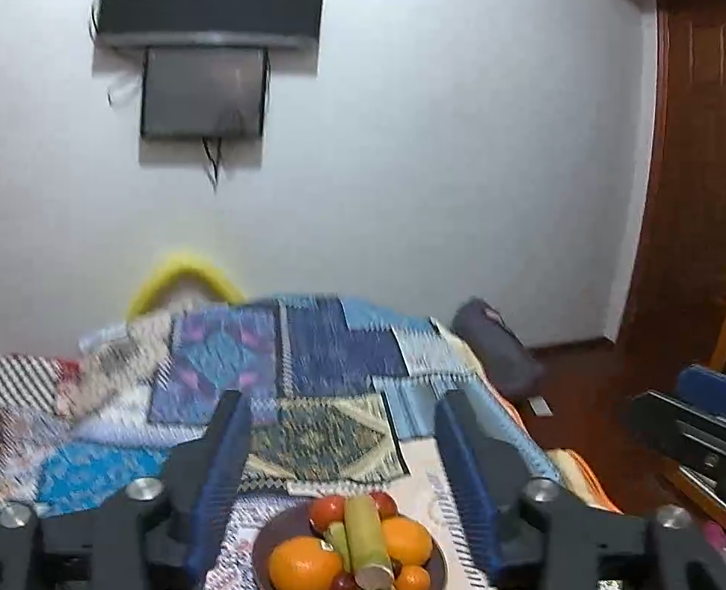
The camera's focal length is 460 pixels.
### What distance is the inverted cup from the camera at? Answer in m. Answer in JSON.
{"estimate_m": null}

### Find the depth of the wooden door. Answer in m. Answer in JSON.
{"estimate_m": 1.57}

